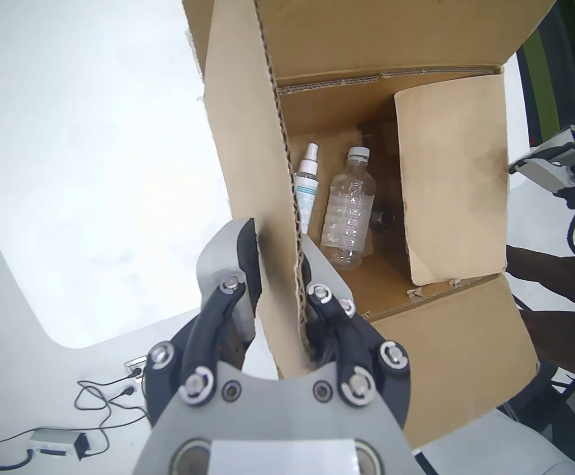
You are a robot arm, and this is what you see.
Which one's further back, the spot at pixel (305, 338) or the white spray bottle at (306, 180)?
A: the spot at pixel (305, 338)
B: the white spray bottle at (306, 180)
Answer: B
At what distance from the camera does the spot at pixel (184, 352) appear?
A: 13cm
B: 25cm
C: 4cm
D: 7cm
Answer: D
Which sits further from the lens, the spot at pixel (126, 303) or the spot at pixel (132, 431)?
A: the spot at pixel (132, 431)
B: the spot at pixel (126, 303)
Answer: A
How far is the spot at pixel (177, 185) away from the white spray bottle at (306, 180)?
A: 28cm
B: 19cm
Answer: B
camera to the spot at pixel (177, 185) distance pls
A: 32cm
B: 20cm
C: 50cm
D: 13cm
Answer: A
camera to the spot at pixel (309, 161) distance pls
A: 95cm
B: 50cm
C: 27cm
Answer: C
